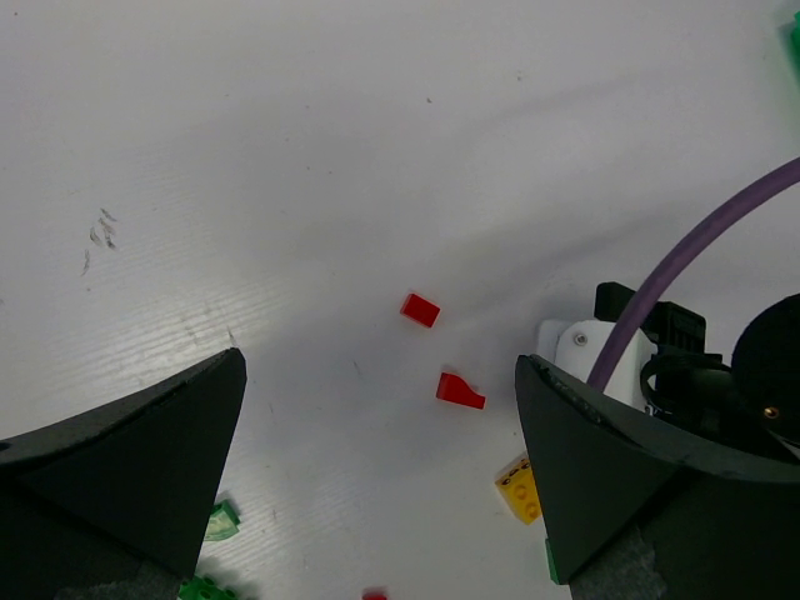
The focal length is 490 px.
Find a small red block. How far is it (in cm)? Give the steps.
Position in the image: (420, 309)
Edge pixels: (404, 302), (436, 318)
Size in pixels = √((436 - 404)² + (318 - 302)²) = 36 px
Physical size ≈ 2.6 cm
Depth = focal length × physical size / size in pixels = 490 × 2.6 / 36 = 35.4 cm
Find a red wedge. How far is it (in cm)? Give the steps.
Position in the image: (460, 391)
Edge pixels: (439, 384), (483, 395)
Size in pixels = √((483 - 439)² + (395 - 384)²) = 45 px
Physical size ≈ 3.3 cm
Depth = focal length × physical size / size in pixels = 490 × 3.3 / 45 = 35.9 cm
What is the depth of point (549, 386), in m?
0.119
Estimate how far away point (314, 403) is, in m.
0.337
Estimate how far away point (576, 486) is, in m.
0.101
